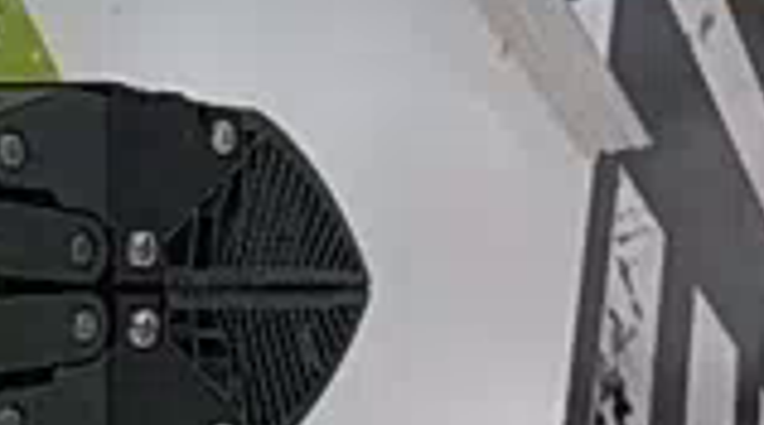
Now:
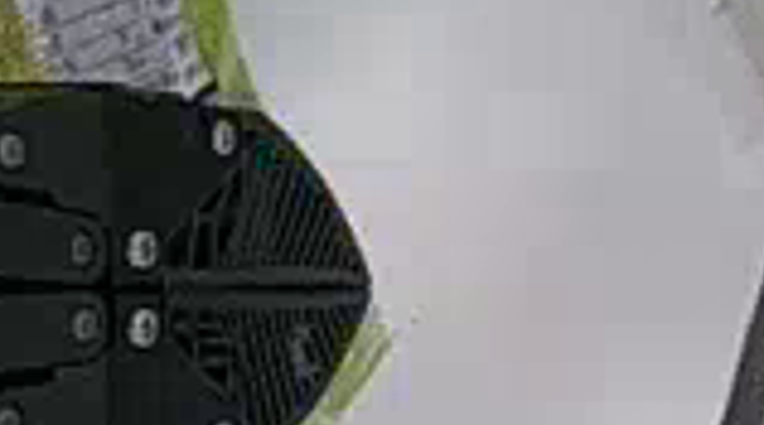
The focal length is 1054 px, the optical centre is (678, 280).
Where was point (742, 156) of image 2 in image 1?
[544, 175]
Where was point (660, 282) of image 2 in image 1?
[489, 311]
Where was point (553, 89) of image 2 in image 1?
[368, 157]
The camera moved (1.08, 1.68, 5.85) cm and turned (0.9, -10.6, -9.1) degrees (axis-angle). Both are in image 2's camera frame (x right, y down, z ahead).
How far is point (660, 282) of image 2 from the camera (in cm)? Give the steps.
Match in image 1: (489, 311)
Lens distortion: small
Corrected for the turn = (489, 311) rotated by (-0.9, 10.6, 9.1) degrees = (681, 312)
Parallax in y = 312 - 282 = 30 px
Pixels from centre = 312 - 280 = 32 px
Depth = (focal length · move down - pixels from centre · move ahead) / parallax = (1054 · 1.68 - 32 · 5.85) / 30 = (1770.72 - 187.2) / 30 = 1583.52 / 30 = 52.8 cm
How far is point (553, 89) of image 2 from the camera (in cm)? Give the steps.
Match in image 1: (368, 157)
Lens distortion: small
Corrected for the turn = (368, 157) rotated by (-0.9, 10.6, 9.1) degrees = (592, 147)
Parallax in y = 147 - 89 = 58 px
Pixels from centre = 147 - 280 = -133 px
Depth = (focal length · move down - pixels from centre · move ahead) / parallax = (1054 · 1.68 - (-133) · 5.85) / 58 = (1770.72 - (-778.05)) / 58 = 2548.77 / 58 = 43.9 cm
